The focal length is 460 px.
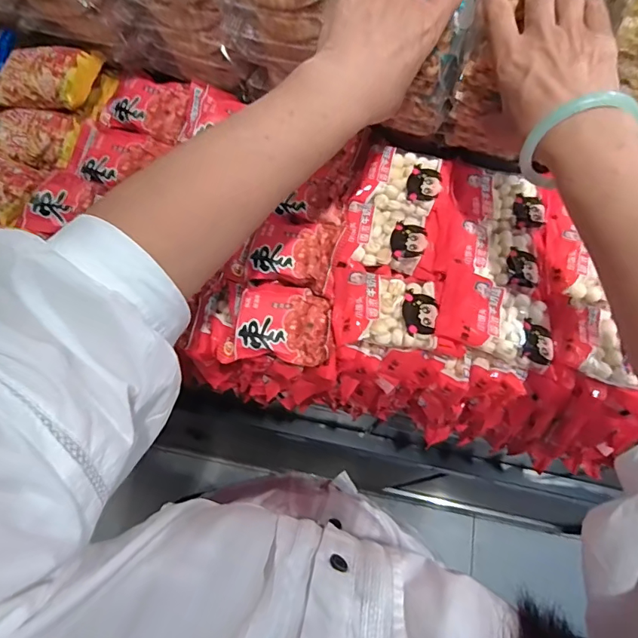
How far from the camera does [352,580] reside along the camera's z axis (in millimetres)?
254

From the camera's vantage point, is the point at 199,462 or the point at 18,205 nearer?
the point at 18,205

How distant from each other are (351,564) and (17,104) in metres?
0.480

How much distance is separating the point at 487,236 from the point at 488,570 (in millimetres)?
1180

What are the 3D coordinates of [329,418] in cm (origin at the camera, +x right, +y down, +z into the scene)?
(1.7, 15.3, 70.9)

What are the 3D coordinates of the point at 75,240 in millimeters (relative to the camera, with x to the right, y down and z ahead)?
(-126, -41, 240)

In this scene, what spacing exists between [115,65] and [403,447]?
0.610 meters

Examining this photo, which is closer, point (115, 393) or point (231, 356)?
point (115, 393)

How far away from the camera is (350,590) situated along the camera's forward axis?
24.6 centimetres

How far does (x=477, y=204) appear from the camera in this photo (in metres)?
0.457

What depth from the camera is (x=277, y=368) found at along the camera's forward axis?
405mm

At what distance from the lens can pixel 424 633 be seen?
0.220m

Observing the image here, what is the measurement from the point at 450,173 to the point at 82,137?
36.5cm

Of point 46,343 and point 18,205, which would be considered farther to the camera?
point 18,205

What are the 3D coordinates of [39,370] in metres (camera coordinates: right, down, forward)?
(-0.124, 0.023, 0.205)

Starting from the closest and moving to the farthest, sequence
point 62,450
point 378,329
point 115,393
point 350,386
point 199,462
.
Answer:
point 62,450
point 115,393
point 378,329
point 350,386
point 199,462

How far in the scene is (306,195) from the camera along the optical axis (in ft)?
1.438

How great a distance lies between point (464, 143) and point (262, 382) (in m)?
0.314

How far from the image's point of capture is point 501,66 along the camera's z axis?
0.339m

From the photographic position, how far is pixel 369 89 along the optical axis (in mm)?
300

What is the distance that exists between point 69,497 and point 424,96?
401mm

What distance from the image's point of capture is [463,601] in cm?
24.5

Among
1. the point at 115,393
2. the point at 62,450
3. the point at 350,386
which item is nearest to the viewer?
the point at 62,450
